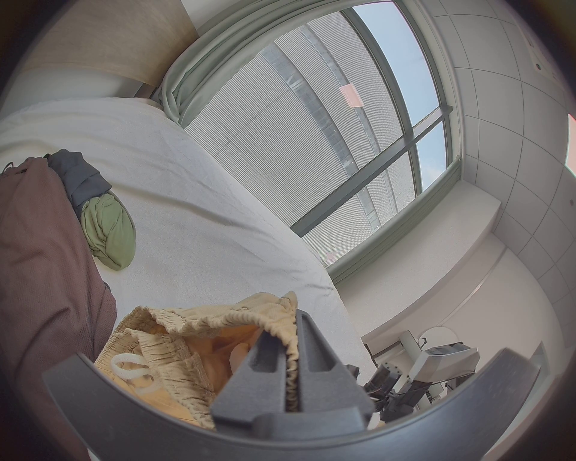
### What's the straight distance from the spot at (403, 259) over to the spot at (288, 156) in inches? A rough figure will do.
approx 73 in

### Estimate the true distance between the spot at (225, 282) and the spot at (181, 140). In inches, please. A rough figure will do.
It's about 31 in.

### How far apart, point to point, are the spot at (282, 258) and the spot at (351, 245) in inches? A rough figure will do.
It comes to 53 in.

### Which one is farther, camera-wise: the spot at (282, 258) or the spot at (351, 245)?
Farther: the spot at (351, 245)

